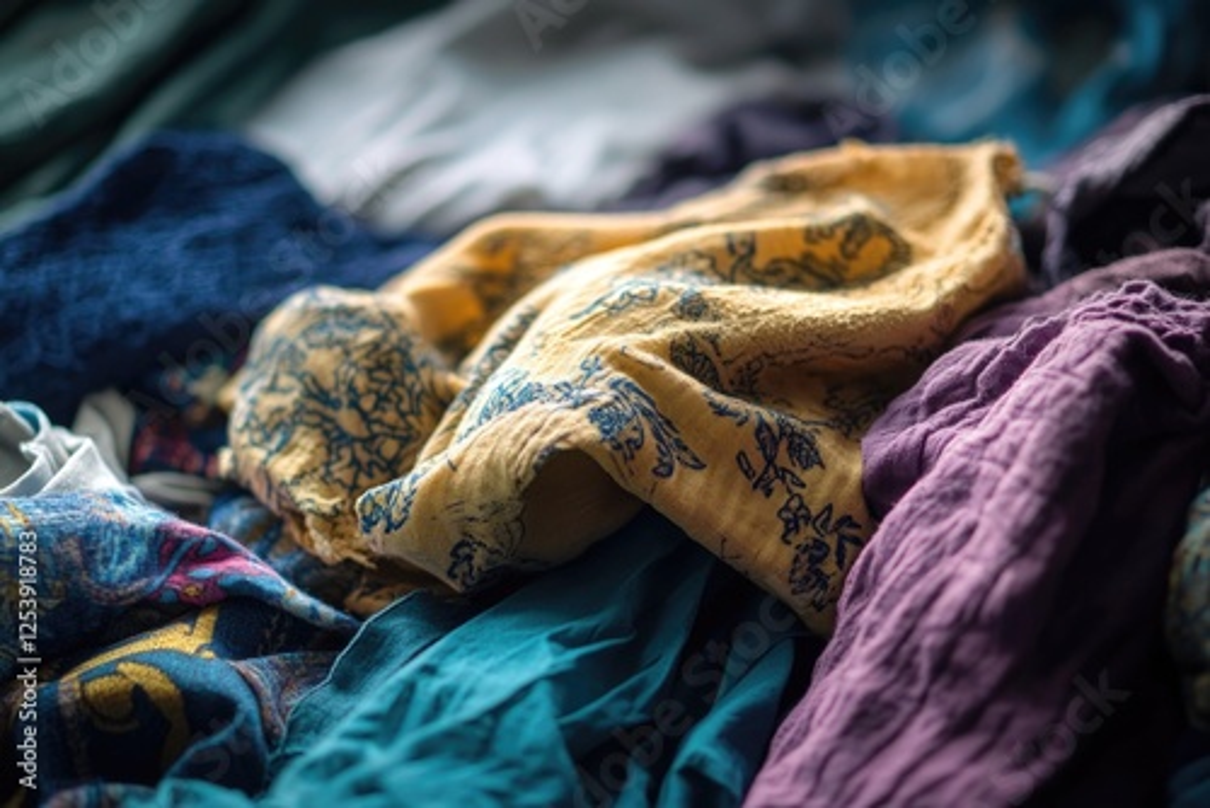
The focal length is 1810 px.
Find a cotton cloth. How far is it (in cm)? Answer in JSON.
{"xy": [627, 376], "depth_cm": 71.9}
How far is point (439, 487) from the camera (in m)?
0.711
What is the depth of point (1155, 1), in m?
1.036
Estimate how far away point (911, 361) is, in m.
0.793
